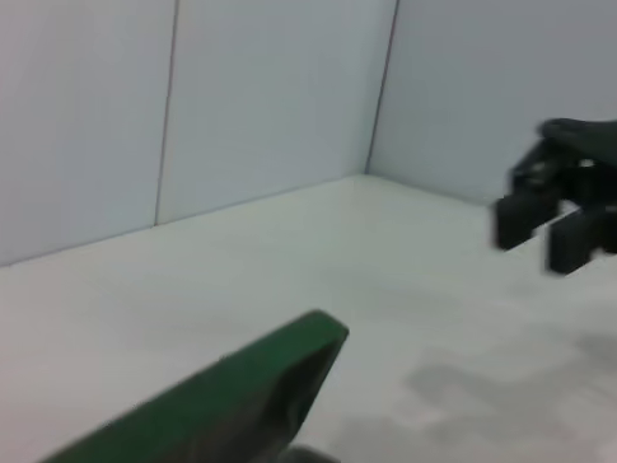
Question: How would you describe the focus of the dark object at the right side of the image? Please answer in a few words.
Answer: Blurred and out of focus.

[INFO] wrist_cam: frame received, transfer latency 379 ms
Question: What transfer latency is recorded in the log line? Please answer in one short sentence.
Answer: The recorded transfer latency is 379 ms.

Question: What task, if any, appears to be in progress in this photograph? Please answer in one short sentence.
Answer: No specific task can be determined from this view.

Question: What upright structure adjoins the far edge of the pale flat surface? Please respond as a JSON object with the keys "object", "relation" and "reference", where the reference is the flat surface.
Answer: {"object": "white wall panels", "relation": "next to", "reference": "pale flat surface"}

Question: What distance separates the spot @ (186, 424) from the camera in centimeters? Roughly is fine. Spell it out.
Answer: twenty-two centimetres

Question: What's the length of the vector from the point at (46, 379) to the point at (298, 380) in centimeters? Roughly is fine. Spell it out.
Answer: sixteen centimetres

